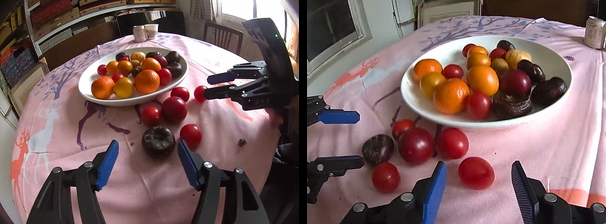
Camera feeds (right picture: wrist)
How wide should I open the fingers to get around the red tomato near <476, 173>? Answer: Roughly 3.0 centimetres
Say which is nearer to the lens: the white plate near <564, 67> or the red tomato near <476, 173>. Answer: The red tomato
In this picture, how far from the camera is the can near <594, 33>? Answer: Roughly 34.1 centimetres
